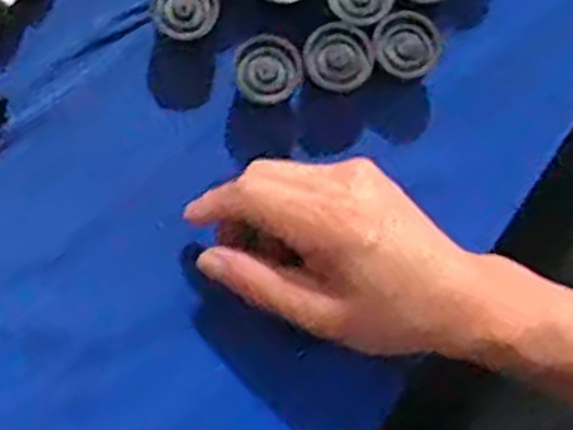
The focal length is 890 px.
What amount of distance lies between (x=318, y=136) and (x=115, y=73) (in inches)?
4.36

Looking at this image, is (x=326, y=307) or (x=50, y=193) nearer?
(x=326, y=307)

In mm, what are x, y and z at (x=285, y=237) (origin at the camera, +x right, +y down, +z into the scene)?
(-1, 9, 395)

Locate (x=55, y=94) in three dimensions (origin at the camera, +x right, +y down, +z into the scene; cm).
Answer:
(-12.0, -6.2, 45.4)

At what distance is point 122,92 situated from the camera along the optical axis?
18.01 inches

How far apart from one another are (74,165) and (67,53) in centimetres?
5.8

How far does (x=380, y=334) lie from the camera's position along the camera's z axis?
1.335ft

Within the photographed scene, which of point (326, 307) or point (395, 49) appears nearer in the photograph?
point (326, 307)

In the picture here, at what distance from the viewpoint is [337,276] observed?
15.68 inches

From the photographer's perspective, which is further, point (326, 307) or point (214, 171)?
point (214, 171)

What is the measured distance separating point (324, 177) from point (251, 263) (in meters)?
0.052

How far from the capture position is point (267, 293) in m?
0.411

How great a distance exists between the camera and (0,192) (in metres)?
0.460

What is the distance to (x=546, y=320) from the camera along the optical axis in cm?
41.6

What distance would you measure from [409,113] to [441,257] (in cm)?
8.8

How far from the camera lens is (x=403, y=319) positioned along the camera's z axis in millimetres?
403

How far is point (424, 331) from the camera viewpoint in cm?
40.6

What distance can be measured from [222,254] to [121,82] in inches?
4.33

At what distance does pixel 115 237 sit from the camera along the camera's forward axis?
46.9 cm

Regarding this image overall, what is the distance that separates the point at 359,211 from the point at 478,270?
0.236 ft

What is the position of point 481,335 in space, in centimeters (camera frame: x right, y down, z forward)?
(8.6, 5.2, 41.0)
